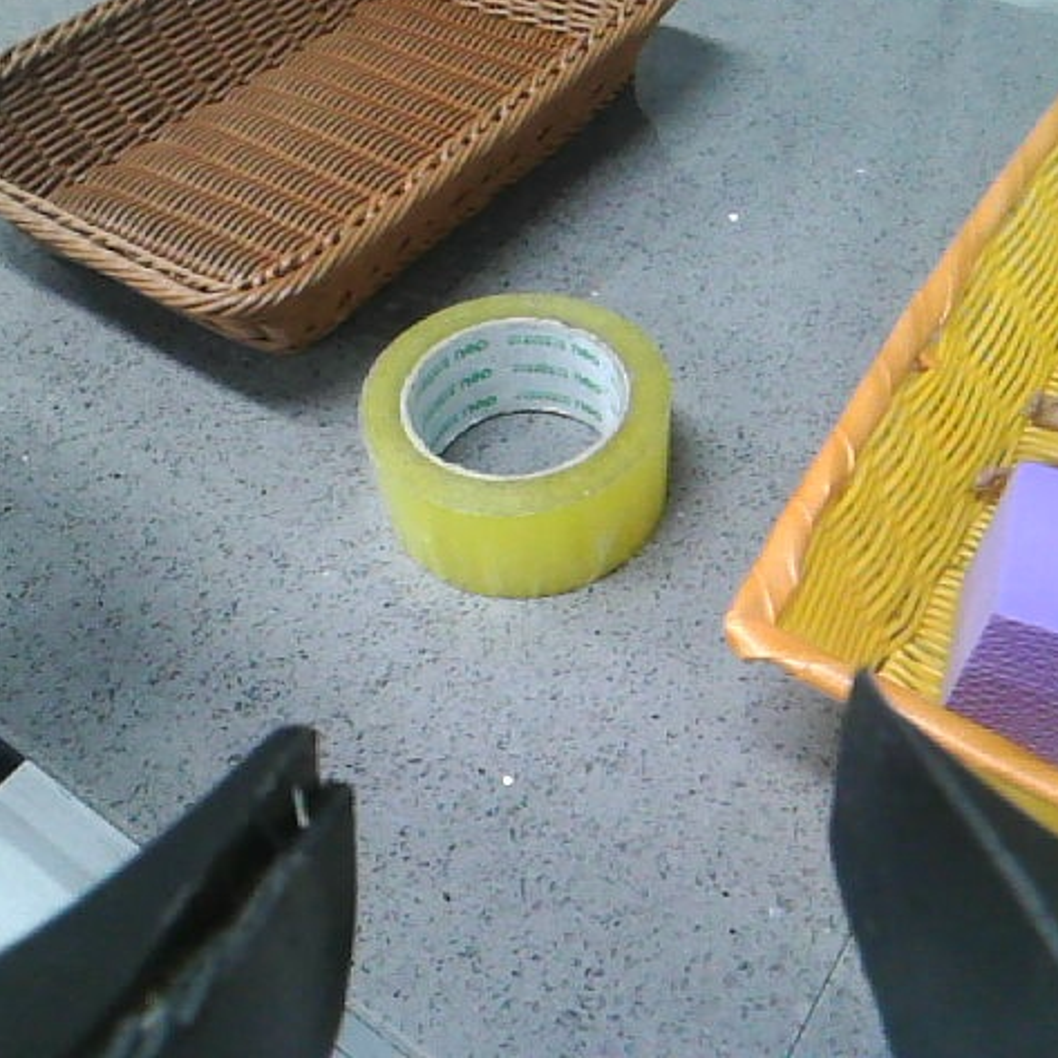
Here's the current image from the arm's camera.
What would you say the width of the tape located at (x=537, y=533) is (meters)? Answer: 0.10 meters
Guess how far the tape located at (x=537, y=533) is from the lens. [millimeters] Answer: 367 millimeters
